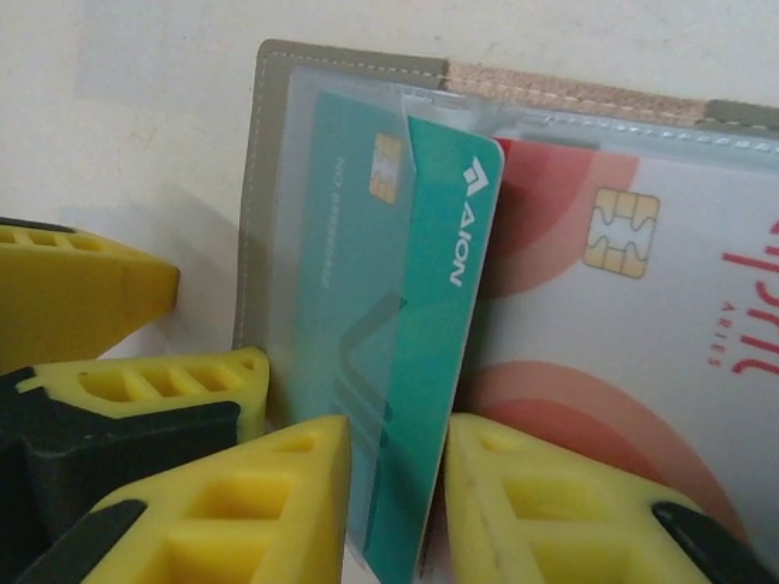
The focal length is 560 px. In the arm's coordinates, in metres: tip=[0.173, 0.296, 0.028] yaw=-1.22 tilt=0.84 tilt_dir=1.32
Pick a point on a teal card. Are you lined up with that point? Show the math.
Teal card: pixel (429, 315)
Going straight down, the gripper lands at: (407, 439)
Gap right in the picture ≈ 0.006 m
Gap up in the picture ≈ 0.021 m
Picture right, in the arm's axes = (cos(yaw), sin(yaw)) = (cos(-1.22), sin(-1.22)) = (0.344, -0.939)
Picture up, in the arm's axes = (-sin(yaw), cos(yaw)) = (0.939, 0.344)
Move = gap right × picture right + gap up × picture up = 0.006 × (0.344, -0.939) + 0.021 × (0.939, 0.344) = (0.022, 0.002) m
Goal = tip + move = (0.173, 0.296) + (0.022, 0.002) = (0.195, 0.298) m
Distance to move = √(0.022² + 0.002²) = 0.022 m
Lined up (within 0.02 m)? 0.022 ≥ 0.02, so no
